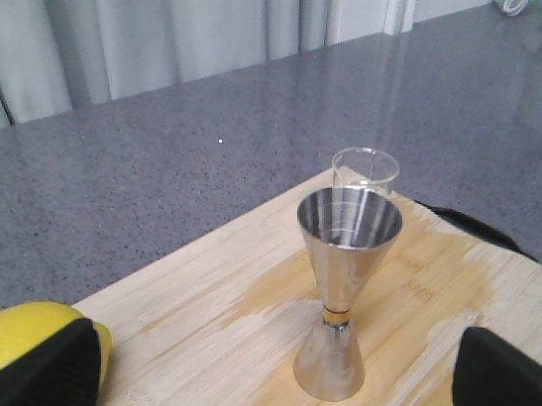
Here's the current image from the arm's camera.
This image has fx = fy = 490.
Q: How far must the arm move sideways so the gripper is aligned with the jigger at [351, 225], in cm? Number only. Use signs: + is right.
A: +3.6
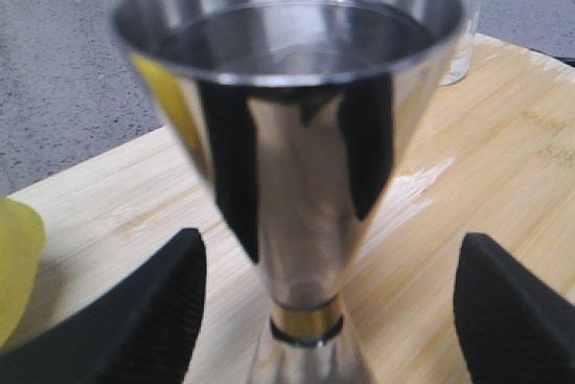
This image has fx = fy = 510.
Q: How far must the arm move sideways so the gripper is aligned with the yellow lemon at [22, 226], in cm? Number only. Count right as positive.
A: -8.5
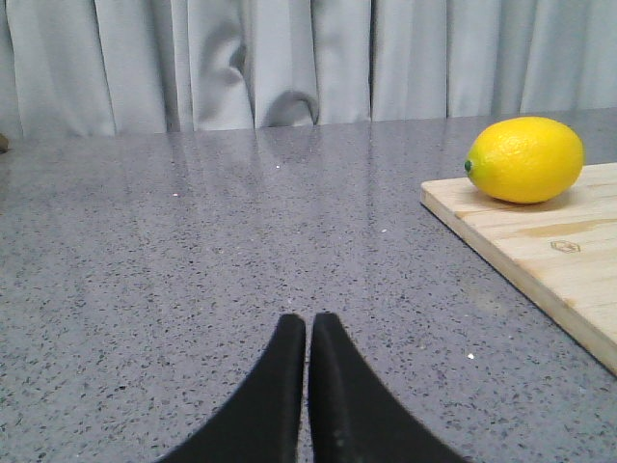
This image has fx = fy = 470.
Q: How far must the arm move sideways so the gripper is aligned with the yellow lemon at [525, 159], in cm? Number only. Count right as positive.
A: +15.1
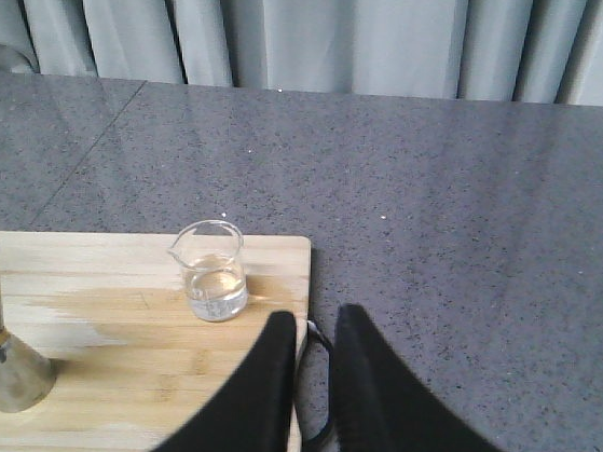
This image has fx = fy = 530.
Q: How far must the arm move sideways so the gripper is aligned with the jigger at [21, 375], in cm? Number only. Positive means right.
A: -18.5
